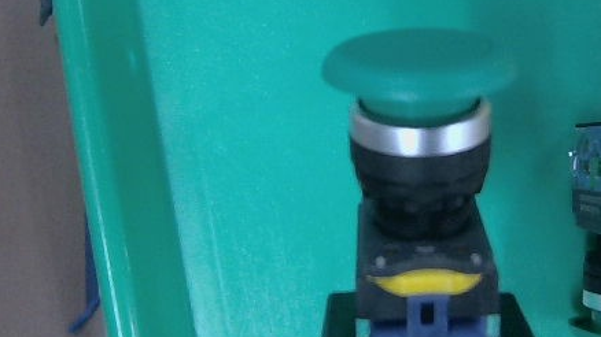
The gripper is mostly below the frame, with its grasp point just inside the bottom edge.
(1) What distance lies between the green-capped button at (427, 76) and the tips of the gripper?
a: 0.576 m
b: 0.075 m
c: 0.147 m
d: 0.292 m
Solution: b: 0.075 m
